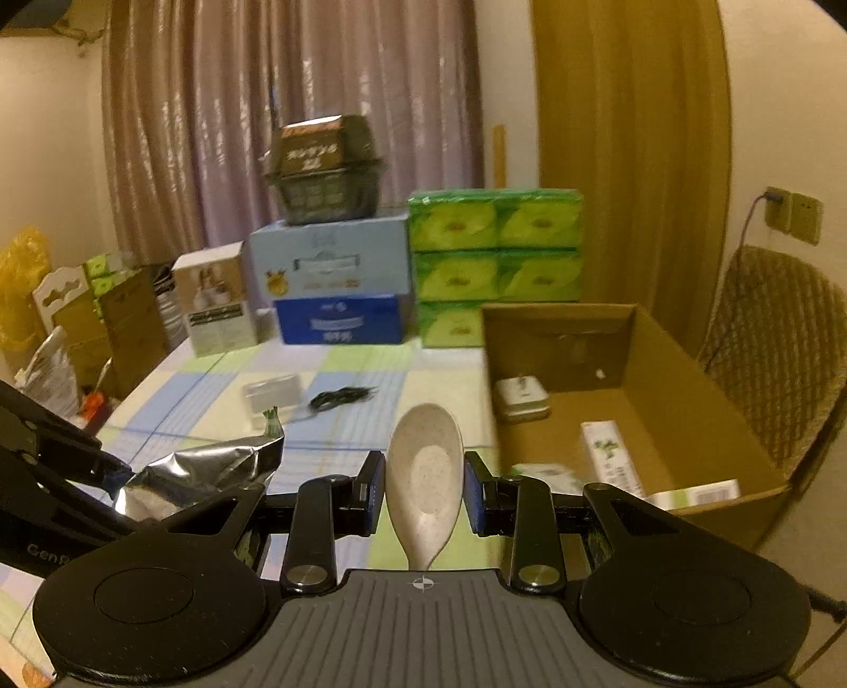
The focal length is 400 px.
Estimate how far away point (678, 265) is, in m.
0.788
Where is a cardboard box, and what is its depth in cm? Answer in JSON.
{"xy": [357, 256], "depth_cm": 61.7}
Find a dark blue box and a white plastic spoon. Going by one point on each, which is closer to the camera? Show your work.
Dark blue box: at (339, 318), depth ≈ 67.7 cm
White plastic spoon: at (424, 471), depth ≈ 14.8 cm
Compare the depths: 14.8 < 67.7
Closer to the camera: white plastic spoon
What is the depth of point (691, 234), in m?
0.746
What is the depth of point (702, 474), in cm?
29.8
